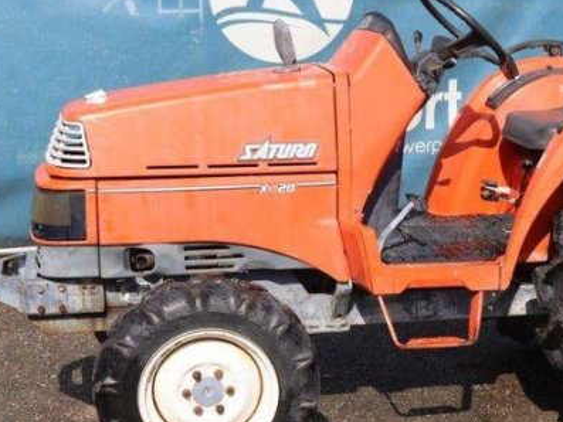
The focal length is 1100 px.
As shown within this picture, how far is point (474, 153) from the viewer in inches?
180

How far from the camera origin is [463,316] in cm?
413

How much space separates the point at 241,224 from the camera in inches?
153

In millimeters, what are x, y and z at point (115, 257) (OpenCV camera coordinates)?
(-575, 162, 3911)

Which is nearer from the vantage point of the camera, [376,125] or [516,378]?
[376,125]

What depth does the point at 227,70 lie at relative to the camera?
6197mm

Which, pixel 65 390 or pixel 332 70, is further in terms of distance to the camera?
pixel 65 390

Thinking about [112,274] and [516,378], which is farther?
[516,378]

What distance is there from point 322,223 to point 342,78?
514 millimetres

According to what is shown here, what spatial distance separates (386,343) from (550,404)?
105 centimetres

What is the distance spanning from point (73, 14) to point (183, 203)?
255 cm

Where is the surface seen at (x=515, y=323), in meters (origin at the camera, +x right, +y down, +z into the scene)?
(1.03, 0.50, 4.80)

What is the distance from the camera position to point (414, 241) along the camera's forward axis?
13.9 ft

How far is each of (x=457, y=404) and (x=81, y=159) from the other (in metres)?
1.82

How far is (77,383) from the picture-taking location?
4.86 m

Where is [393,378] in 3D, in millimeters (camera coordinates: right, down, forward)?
(489, 735, 4782)

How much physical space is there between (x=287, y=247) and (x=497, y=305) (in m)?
0.86

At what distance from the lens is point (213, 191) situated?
12.7 feet

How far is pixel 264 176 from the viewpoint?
3860 mm

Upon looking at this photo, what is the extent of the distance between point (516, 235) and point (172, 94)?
1.32m

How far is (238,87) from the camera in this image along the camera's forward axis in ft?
12.6
